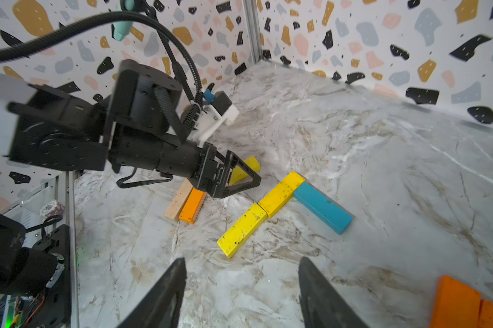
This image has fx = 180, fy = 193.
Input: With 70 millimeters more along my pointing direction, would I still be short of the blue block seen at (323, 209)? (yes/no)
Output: yes
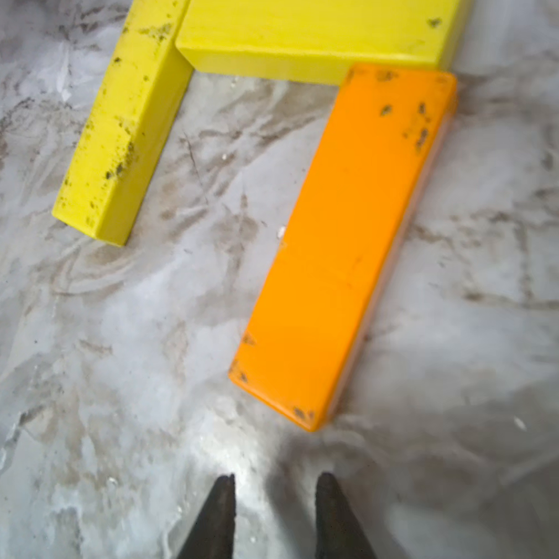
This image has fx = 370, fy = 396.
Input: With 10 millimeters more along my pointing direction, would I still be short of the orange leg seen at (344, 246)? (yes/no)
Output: yes
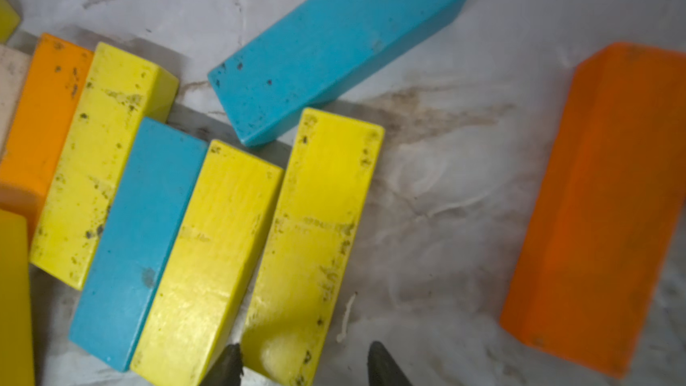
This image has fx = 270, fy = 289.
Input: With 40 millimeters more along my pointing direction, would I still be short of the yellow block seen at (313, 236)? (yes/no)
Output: no
